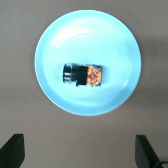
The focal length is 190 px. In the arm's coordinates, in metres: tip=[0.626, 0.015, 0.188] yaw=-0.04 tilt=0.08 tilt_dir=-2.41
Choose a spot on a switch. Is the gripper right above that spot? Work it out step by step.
Switch: pixel (88, 76)
Spot straight below the gripper: (92, 92)
Error right in the picture ≈ -0.005 m
Error up in the picture ≈ 0.035 m
Picture right, in the arm's axes = (cos(yaw), sin(yaw)) = (cos(-0.04), sin(-0.04)) = (0.999, -0.040)
Picture up, in the arm's axes = (-sin(yaw), cos(yaw)) = (0.040, 0.999)
Move = error right * picture right + error up * picture up = -0.005 * (0.999, -0.040) + 0.035 * (0.040, 0.999) = (-0.004, 0.035) m
Goal = tip + move = (0.626, 0.015) + (-0.004, 0.035) = (0.622, 0.050) m
Distance to move = sqrt((-0.004)^2 + 0.035^2) = 0.035 m
Lined up (within 0.02 m)? 0.035 >= 0.02, so no
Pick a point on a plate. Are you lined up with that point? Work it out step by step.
Plate: pixel (80, 28)
Spot straight below the gripper: (92, 92)
Error right in the picture ≈ -0.018 m
Error up in the picture ≈ 0.116 m
Picture right, in the arm's axes = (cos(yaw), sin(yaw)) = (cos(-0.04), sin(-0.04)) = (0.999, -0.040)
Picture up, in the arm's axes = (-sin(yaw), cos(yaw)) = (0.040, 0.999)
Move = error right * picture right + error up * picture up = -0.018 * (0.999, -0.040) + 0.116 * (0.040, 0.999) = (-0.013, 0.117) m
Goal = tip + move = (0.626, 0.015) + (-0.013, 0.117) = (0.613, 0.132) m
Distance to move = sqrt((-0.013)^2 + 0.117^2) = 0.118 m
Lined up (within 0.02 m)? 0.118 >= 0.02, so no
